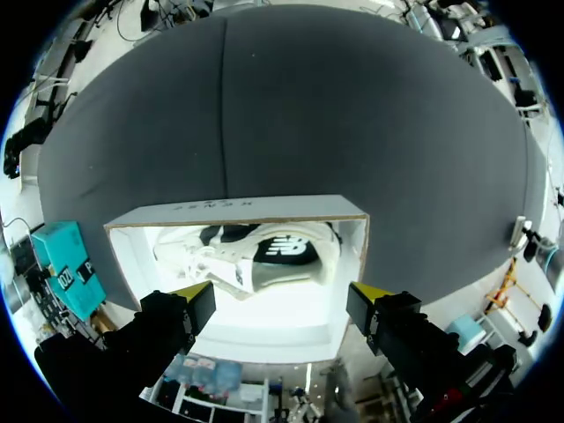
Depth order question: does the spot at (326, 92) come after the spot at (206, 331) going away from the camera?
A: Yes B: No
B
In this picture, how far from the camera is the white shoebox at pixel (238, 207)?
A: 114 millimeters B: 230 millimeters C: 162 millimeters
B
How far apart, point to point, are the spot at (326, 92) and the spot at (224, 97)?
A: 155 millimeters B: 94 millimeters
A
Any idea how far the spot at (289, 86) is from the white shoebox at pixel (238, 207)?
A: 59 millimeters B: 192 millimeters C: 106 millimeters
B
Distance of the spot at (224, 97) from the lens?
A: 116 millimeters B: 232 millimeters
B
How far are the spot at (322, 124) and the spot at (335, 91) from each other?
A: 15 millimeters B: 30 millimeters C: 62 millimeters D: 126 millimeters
C
